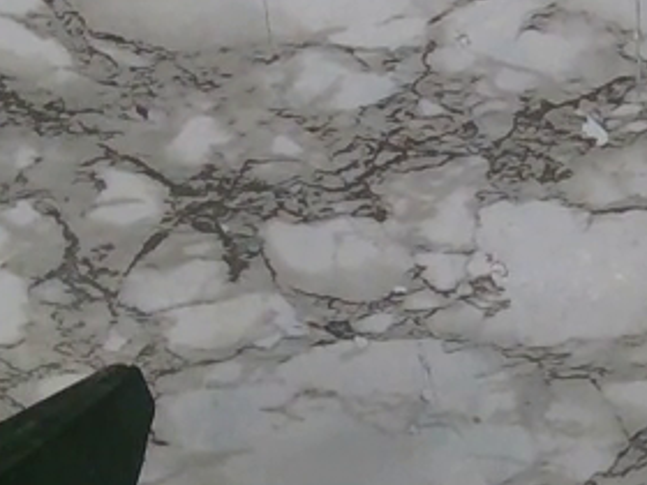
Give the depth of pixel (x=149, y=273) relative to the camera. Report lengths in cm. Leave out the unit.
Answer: 24.6
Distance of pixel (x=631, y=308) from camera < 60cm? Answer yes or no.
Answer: yes
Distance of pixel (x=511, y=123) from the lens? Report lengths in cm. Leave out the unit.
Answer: 25.7
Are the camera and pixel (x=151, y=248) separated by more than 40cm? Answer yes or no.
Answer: no
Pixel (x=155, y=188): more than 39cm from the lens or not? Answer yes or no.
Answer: no
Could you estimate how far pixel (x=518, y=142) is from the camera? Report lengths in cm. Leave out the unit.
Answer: 25.7
